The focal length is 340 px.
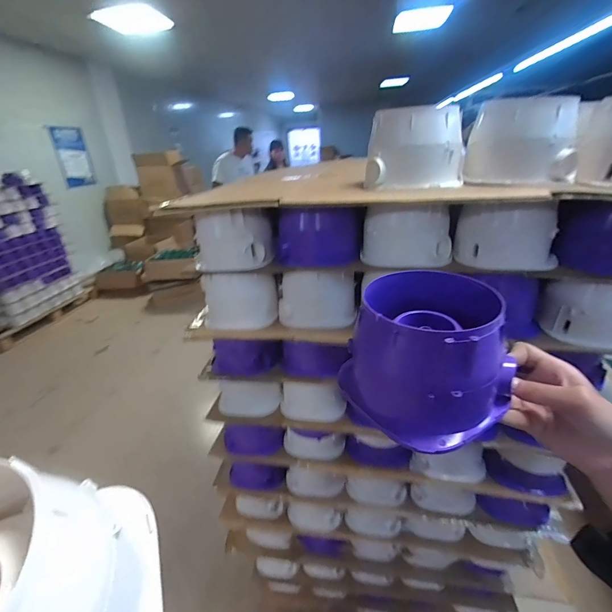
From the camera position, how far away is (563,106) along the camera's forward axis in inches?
16.24

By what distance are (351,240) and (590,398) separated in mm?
362

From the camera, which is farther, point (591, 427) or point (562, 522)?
point (562, 522)

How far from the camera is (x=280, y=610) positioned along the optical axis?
116.4 centimetres

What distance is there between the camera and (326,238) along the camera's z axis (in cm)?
53.9

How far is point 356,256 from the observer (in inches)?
21.36

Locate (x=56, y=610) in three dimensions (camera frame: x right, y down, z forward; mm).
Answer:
(-103, 125, 140)

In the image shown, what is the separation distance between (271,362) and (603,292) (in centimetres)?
52.4

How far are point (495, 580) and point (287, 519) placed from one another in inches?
22.23

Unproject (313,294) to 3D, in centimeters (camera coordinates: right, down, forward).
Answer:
(1.2, -1.8, 55.3)

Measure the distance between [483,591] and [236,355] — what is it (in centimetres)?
95.9

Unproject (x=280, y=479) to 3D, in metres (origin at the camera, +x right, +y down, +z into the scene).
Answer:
(-0.060, 0.408, 0.800)

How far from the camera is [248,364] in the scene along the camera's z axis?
0.652m

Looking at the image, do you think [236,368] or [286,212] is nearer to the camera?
[286,212]

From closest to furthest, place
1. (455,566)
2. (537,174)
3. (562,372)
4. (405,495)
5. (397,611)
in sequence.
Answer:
1. (562,372)
2. (537,174)
3. (405,495)
4. (455,566)
5. (397,611)

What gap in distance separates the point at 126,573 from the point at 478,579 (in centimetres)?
105.2

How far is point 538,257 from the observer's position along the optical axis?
0.488 meters

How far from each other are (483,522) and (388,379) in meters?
0.630

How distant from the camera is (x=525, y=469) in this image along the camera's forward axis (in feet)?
2.059

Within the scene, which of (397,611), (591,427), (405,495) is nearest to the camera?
(591,427)

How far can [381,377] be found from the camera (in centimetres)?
30.2

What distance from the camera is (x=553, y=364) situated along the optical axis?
0.311 meters

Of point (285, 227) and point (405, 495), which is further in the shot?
point (405, 495)
